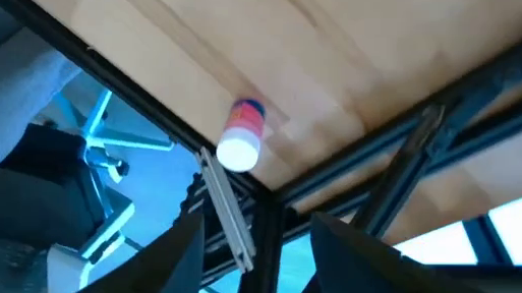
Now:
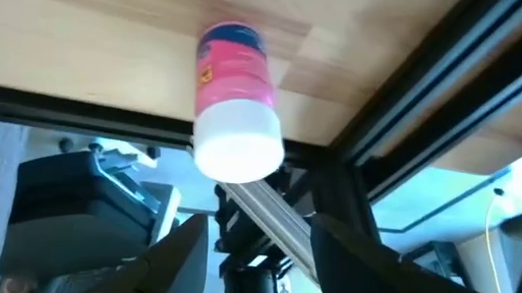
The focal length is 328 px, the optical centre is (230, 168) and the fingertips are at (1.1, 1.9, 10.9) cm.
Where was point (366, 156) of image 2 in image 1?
[290, 203]
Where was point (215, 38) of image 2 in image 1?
[246, 102]
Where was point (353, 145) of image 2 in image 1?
[286, 193]
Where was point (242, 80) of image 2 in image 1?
[252, 126]
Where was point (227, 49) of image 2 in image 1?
[250, 109]
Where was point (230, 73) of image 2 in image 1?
[248, 120]
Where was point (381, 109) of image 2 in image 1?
[307, 177]
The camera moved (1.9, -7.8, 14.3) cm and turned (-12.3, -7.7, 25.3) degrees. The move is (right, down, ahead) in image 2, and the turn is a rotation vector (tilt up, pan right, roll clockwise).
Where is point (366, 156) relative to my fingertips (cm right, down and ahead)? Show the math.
Match in image 1: (290, 203)
Lens distortion: small
With the camera's turn undone = (290, 203) rotated by (12.3, 7.7, -25.3) degrees = (331, 94)
Parallax in y = 94 - 156 = -62 px
Pixels from centre = 94 - 168 = -74 px
Depth = (focal length × move down - pixels from centre × move ahead) / parallax = (328 × (-7.8) - (-74) × 14.3) / (-62) = (-2558.4 - (-1058.2)) / (-62) = -1500.2 / (-62) = 24.2 cm
Right of the camera = (x - centre x) × depth / focal length = (366 - 230) × 24.2 / 328 = 10.0 cm
Down from the camera = (y - centre y) × depth / focal length = (156 - 168) × 24.2 / 328 = -0.9 cm
Offset = (right, down, depth) - fingertips = (10.0, -0.9, 24.2) - (1.1, 1.9, 10.9) = (8.9, -2.8, 13.3) cm
If I closed now, would that point be between the fingertips? no
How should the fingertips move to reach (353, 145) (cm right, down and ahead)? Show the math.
Match in image 1: (286, 193)
Lens distortion: small
With the camera's turn undone = (286, 193) rotated by (12.3, 7.7, -25.3) degrees = (322, 86)
Parallax in y = 86 - 145 = -59 px
Pixels from centre = 86 - 168 = -82 px
Depth = (focal length × move down - pixels from centre × move ahead) / parallax = (328 × (-7.8) - (-82) × 14.3) / (-59) = (-2558.4 - (-1172.6)) / (-59) = -1385.8 / (-59) = 23.5 cm
Right of the camera = (x - centre x) × depth / focal length = (353 - 230) × 23.5 / 328 = 8.8 cm
Down from the camera = (y - centre y) × depth / focal length = (145 - 168) × 23.5 / 328 = -1.6 cm
Offset = (right, down, depth) - fingertips = (8.8, -1.6, 23.5) - (1.1, 1.9, 10.9) = (7.7, -3.5, 12.6) cm
If I closed now, would that point be between the fingertips? no
